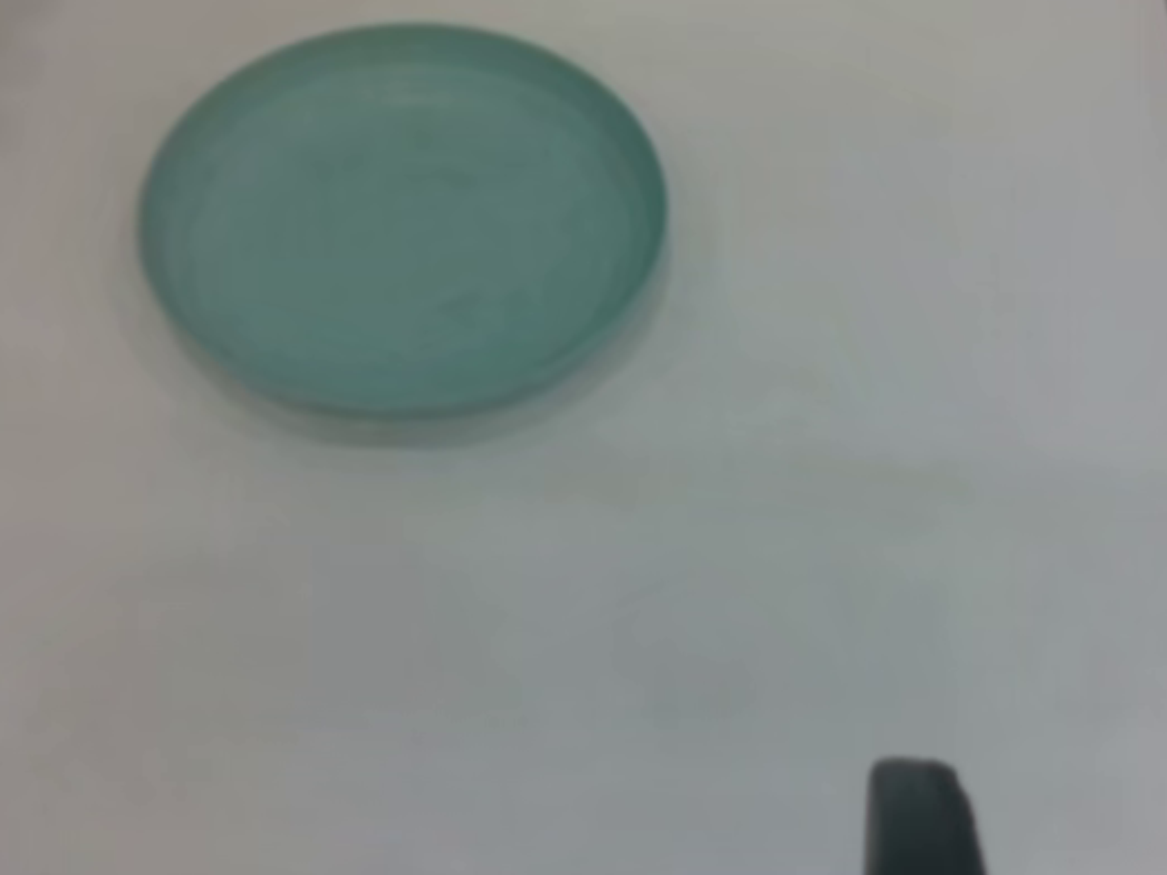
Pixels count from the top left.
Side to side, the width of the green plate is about 21 centimeters.
